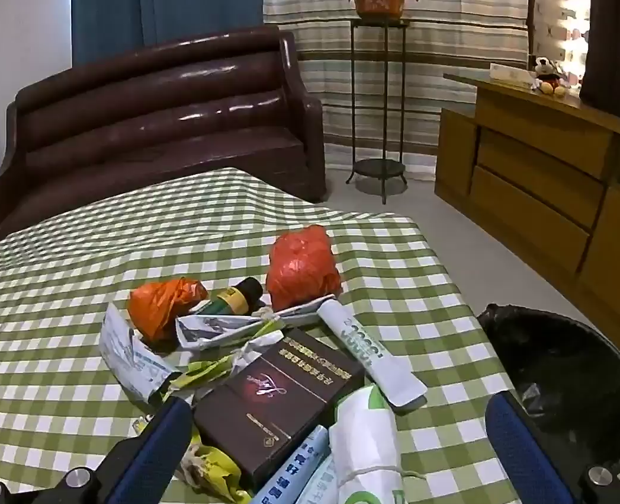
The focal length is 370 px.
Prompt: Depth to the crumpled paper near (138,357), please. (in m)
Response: 0.19 m, roughly.

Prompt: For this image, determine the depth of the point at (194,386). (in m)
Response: Its depth is about 0.17 m.

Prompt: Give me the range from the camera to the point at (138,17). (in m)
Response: It's roughly 1.74 m from the lens.

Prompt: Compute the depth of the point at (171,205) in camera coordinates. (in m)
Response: The depth is 0.51 m.

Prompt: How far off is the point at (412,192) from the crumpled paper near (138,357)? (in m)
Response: roughly 1.91 m

